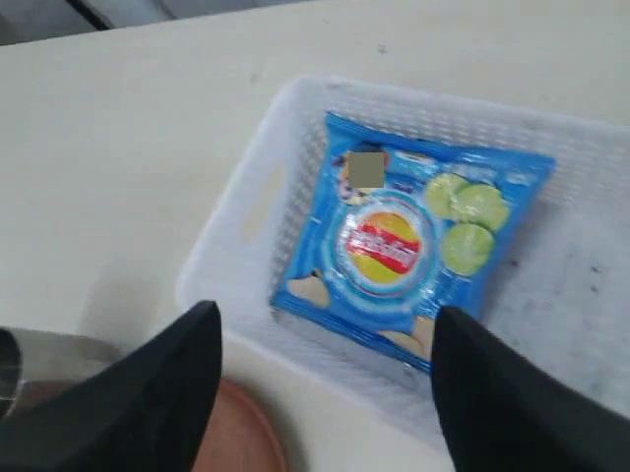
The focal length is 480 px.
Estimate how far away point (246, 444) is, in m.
0.30
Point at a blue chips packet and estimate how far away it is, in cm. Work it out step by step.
Pixel: (388, 255)
Edges: (377, 350), (439, 143)
Apparent span = sqrt((439 - 377)^2 + (350 - 143)^2) = 216 px
Real span ≈ 12.0 cm
Distance from the camera = focal length * real span / apparent span = 480 * 12.0 / 216 = 26.7 cm
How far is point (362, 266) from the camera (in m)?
0.27
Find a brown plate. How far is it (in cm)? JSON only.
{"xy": [239, 442], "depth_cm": 29.9}
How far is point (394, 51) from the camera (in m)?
0.36
